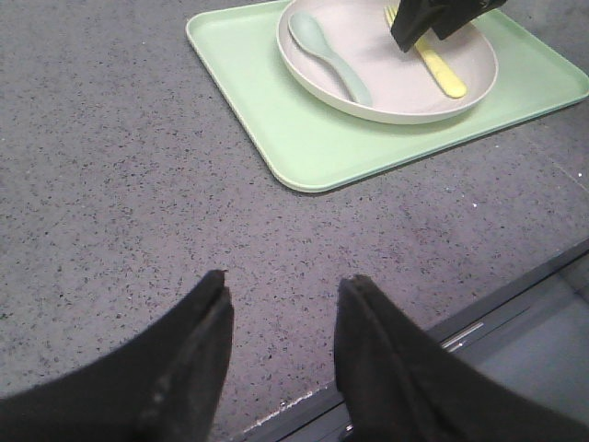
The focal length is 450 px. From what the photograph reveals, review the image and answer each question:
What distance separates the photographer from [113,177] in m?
0.357

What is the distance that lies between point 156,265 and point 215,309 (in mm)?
232

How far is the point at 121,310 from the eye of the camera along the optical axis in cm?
29.1

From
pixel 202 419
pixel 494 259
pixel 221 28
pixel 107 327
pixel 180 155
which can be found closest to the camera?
pixel 202 419

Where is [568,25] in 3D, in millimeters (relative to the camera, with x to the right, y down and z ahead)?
(349, -226, 585)

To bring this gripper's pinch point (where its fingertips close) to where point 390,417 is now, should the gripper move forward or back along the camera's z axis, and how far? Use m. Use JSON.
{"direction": "back", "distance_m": 0.029}

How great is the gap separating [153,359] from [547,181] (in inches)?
16.42

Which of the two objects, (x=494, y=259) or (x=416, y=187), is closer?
(x=494, y=259)

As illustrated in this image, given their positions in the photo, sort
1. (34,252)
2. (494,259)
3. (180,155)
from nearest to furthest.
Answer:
(34,252) < (494,259) < (180,155)

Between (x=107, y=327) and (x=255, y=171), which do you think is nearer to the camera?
(x=107, y=327)

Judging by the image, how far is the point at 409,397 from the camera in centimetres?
7.8

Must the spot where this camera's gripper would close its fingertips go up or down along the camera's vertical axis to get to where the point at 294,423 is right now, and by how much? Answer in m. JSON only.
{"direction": "down", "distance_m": 0.094}

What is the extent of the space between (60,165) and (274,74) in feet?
0.701

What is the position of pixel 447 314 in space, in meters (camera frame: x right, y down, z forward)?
(0.105, 0.077, 0.314)

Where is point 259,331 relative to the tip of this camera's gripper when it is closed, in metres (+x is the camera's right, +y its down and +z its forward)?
(-0.022, 0.050, 0.175)

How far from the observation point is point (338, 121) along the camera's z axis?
0.422 meters

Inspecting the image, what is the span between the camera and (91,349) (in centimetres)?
27.2

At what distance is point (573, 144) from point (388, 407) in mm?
442

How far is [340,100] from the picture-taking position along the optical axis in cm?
40.6

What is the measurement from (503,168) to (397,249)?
145 mm

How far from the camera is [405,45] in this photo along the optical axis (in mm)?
461

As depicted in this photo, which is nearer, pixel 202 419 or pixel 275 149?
pixel 202 419

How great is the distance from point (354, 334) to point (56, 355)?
9.02 inches

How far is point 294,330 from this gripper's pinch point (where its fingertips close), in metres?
0.185

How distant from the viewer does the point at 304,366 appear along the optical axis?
0.921 ft

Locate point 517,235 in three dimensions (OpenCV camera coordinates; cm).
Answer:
(17.7, 2.6, 36.4)

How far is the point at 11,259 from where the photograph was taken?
30.5cm
